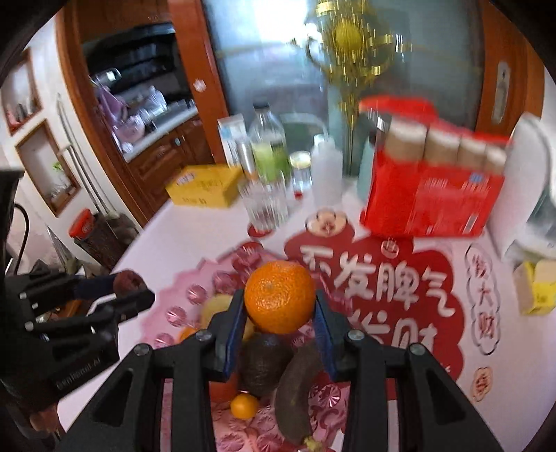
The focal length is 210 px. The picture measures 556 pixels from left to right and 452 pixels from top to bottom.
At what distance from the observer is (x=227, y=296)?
24.2 cm

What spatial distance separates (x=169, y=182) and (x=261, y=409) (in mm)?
1436

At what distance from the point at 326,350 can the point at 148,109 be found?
160.4 centimetres

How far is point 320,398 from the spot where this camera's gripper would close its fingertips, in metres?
0.147

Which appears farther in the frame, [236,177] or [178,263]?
[236,177]

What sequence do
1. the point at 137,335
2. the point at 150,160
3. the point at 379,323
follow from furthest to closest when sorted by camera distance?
the point at 150,160
the point at 137,335
the point at 379,323

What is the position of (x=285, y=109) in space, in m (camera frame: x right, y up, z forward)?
(0.015, 0.308, 0.435)

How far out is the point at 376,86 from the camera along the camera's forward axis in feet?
1.027

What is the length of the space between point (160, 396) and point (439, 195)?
0.376 metres

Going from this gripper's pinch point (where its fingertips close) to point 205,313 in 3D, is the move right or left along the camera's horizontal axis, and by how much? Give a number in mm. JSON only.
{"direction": "left", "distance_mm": 88}

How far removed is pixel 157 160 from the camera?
113.7cm

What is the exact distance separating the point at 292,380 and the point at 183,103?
172.2cm

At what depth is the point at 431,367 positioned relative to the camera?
52 mm

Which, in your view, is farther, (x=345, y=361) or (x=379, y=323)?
(x=379, y=323)

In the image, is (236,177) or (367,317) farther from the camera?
(236,177)

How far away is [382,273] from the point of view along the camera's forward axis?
0.303 m

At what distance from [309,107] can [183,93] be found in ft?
5.279

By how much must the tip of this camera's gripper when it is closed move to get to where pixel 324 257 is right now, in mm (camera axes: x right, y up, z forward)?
(73, 7, 211)

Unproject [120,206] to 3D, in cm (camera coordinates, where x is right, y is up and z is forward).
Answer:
(-99.5, 20.9, 105.8)

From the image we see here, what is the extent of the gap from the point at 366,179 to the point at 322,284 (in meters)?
0.238

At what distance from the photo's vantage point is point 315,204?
1.397 ft

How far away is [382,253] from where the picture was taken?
0.326 meters

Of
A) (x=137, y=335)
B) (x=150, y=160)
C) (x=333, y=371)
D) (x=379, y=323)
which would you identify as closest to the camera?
(x=333, y=371)

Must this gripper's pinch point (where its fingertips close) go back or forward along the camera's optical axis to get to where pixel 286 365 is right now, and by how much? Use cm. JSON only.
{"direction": "forward", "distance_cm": 7.1}

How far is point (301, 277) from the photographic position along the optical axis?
10.9 centimetres

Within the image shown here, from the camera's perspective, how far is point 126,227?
116.6 centimetres

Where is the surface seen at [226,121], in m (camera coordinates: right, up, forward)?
(-0.131, 0.296, 0.462)
